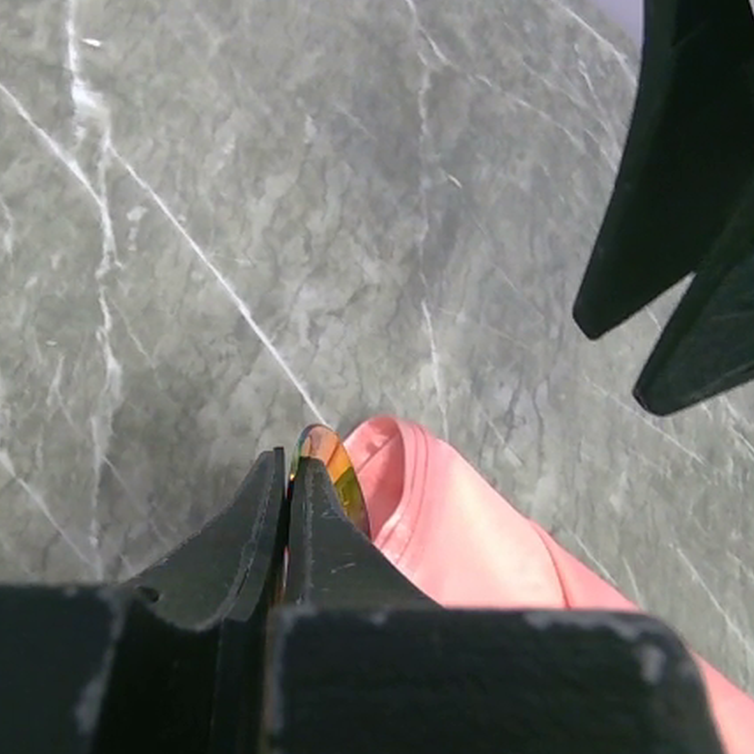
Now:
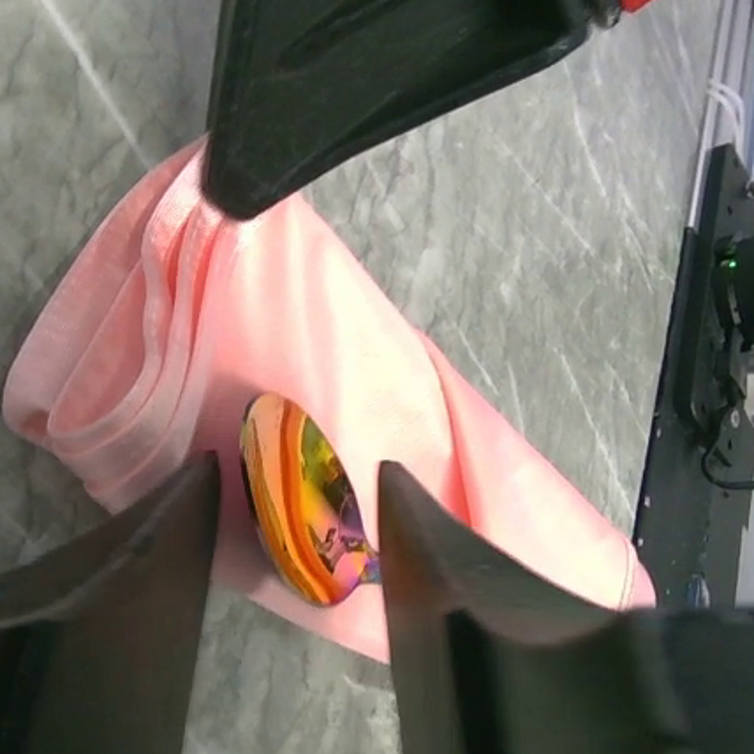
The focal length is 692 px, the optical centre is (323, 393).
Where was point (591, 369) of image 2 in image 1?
[711, 559]
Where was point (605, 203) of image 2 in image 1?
[707, 416]
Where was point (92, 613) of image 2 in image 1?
on the gripper
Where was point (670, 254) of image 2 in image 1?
out of view
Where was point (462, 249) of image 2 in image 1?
[572, 473]
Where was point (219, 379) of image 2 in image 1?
hidden
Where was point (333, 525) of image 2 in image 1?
hidden
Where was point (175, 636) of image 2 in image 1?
on the gripper
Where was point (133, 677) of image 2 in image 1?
on the gripper
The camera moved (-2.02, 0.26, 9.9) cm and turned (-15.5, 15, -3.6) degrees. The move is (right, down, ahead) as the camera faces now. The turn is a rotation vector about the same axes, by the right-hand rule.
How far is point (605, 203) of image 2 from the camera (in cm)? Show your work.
Match in image 1: (707, 416)
Lens distortion: small
Without the rotation = (707, 416) rotated by (15.5, -15, 3.6) degrees = (505, 249)
Parallax in x = 505 − 605 = -100 px
Pixels from centre = 505 − 323 = 182 px
Depth = (focal length × move right − pixels from centre × move ahead) ÷ parallax = (692 × (-2.02) − 182 × 9.9) ÷ (-100) = (-1397.84 − 1801.8) ÷ (-100) = -3199.64 ÷ (-100) = 32.0 cm
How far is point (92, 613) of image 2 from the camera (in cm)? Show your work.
Match in image 1: it moves with the camera, so can't triangulate
Depth ≈ 6.9 cm
